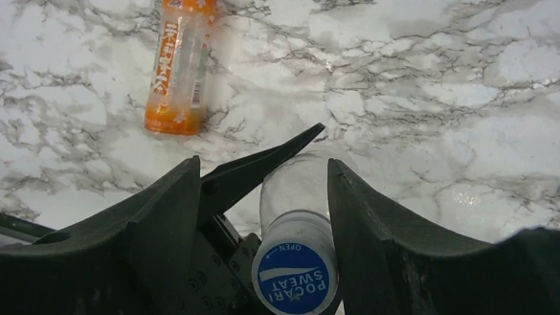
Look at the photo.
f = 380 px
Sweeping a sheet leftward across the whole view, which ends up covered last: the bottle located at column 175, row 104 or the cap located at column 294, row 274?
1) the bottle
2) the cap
1
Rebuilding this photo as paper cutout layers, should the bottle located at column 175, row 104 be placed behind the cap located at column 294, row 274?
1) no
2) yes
2
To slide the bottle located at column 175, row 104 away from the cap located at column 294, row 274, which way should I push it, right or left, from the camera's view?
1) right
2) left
2
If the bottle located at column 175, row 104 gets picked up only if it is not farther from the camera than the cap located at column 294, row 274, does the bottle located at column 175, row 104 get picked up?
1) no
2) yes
1
